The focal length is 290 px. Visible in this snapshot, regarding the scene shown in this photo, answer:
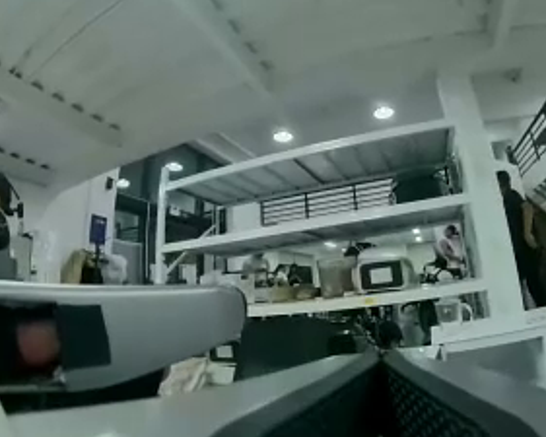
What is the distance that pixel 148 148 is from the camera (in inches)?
128.39

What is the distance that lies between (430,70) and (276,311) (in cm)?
198.4

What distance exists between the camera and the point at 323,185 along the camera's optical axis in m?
2.162

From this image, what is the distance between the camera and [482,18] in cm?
148.8

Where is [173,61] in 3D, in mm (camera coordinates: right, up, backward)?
(-852, 1212, -2297)

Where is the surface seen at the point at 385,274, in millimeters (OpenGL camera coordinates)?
(557, -296, -1413)

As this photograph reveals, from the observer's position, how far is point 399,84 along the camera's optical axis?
2039 millimetres

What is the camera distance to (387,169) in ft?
6.130

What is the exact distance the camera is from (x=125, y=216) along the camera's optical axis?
224.86 inches

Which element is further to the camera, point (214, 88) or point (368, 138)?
point (214, 88)

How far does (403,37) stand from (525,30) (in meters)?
1.005

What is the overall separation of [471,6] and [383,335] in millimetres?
2950

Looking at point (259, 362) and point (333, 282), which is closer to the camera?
point (259, 362)

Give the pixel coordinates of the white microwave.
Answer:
(523, 344)

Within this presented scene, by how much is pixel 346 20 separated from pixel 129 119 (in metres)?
2.375

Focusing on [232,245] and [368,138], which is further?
[232,245]

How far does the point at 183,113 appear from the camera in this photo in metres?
3.000

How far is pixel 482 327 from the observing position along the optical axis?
68.7 cm
